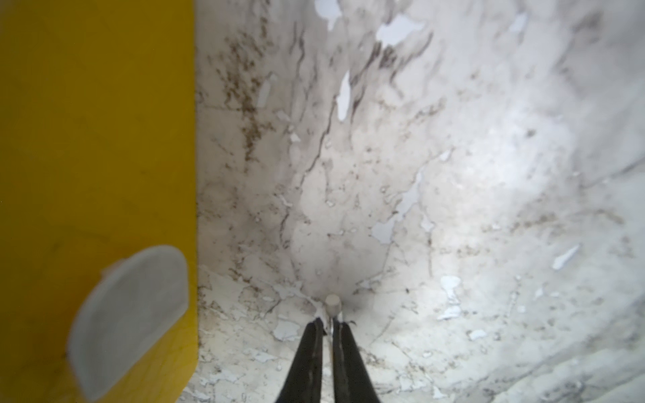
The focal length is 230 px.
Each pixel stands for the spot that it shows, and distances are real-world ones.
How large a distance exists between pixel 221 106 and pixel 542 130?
97 millimetres

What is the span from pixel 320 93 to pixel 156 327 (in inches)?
3.57

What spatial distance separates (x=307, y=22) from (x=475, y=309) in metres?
0.109

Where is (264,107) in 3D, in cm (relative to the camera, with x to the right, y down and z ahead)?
(-2.0, -3.0, 7.5)

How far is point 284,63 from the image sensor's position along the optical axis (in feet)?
0.225

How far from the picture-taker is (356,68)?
0.065 metres

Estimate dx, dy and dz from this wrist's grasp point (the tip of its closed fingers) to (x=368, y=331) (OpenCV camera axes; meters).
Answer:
(0.019, 0.003, 0.007)

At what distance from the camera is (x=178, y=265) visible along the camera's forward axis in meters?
0.082

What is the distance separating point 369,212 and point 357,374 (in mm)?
46

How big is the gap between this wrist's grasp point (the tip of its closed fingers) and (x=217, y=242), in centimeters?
6.0

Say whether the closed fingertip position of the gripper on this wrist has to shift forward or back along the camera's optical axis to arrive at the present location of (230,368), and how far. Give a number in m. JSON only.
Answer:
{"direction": "forward", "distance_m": 0.040}

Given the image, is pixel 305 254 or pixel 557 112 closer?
pixel 557 112

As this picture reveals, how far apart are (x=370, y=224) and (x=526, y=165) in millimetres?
49

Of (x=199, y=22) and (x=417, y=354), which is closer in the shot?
(x=199, y=22)

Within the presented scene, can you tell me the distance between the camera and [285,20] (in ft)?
0.211

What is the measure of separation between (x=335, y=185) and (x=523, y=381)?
11.2 cm

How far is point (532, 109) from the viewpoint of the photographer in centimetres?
6.1

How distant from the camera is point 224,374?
0.139 meters

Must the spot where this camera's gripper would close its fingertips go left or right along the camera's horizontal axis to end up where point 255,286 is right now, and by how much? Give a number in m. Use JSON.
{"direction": "left", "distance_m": 0.033}

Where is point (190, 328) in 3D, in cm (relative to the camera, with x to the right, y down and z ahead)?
(-6.9, 5.9, 11.6)

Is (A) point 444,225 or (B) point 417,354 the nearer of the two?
(A) point 444,225

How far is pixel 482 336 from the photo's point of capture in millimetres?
92

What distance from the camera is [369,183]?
77 mm

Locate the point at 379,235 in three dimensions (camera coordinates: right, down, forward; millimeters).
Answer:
(20, 11, 84)

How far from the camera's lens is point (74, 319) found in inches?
2.21
